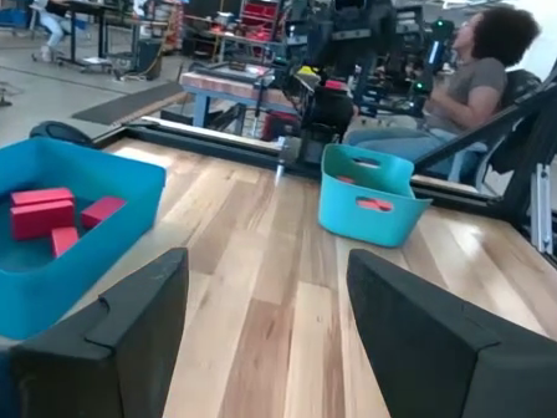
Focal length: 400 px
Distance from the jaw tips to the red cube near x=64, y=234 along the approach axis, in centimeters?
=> 27.0 cm.
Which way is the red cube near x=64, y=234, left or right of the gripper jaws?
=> Left.
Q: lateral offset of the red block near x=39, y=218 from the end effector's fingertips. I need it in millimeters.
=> Left by 217 mm.
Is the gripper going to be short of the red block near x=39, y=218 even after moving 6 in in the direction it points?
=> Yes.
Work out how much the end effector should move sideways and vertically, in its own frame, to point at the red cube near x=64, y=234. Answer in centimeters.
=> Left by 18.7 cm / down by 11.6 cm.
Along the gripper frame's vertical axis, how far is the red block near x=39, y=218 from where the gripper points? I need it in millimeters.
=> Down by 104 mm.
